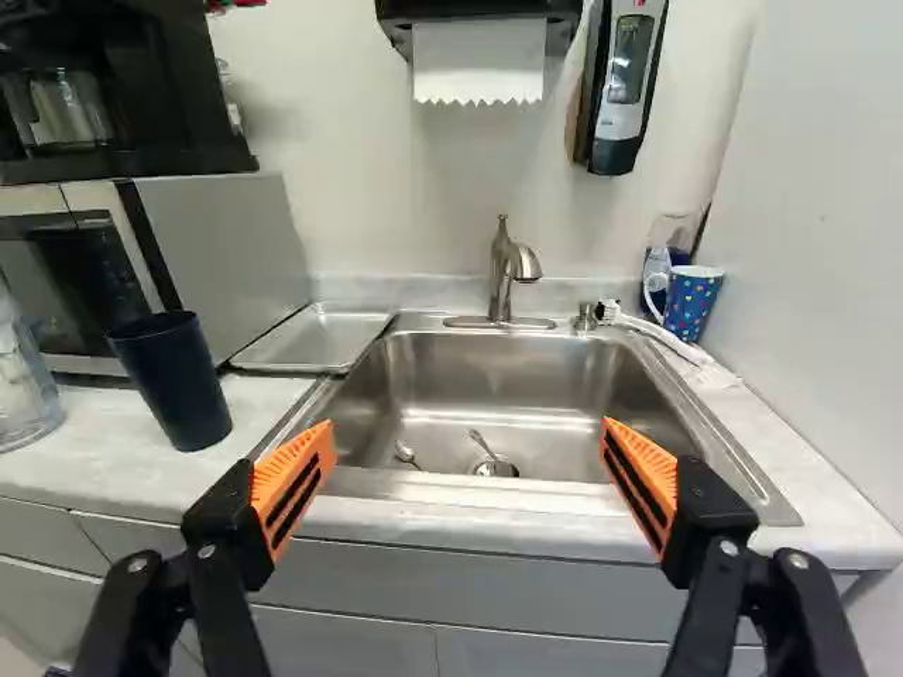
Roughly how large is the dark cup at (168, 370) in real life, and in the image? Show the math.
Real span ≈ 17.8 cm
Opposite edges: (148, 316), (197, 449)
Span in pixels = √((197 - 148)² + (449 - 316)²) = 142 px
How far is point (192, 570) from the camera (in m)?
0.10
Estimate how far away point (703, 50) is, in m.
0.60
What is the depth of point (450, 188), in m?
0.76
